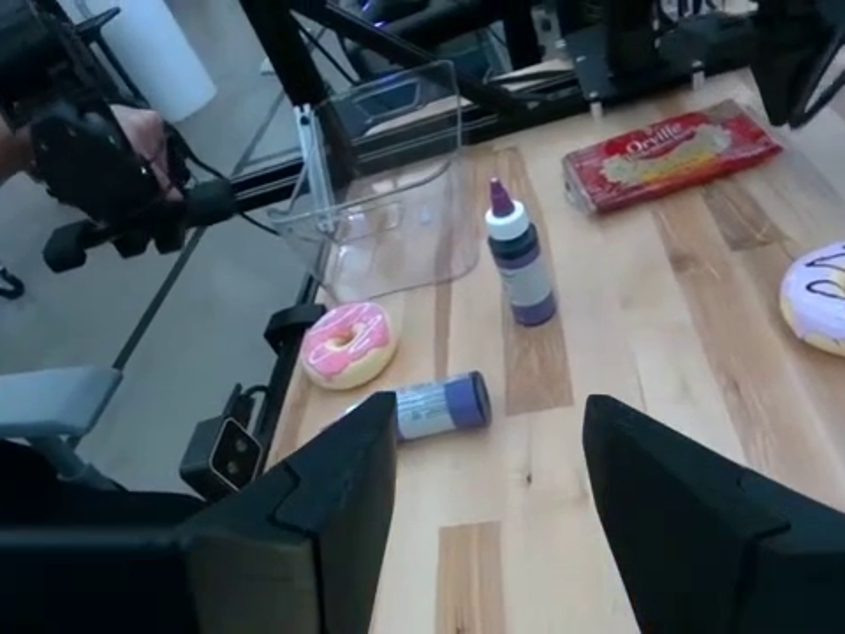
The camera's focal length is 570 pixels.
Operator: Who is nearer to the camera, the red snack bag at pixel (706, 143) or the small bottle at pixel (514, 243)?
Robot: small bottle
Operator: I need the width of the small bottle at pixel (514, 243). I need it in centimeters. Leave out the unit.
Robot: 3.3
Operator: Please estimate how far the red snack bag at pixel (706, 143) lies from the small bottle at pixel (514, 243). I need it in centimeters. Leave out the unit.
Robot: 24.7
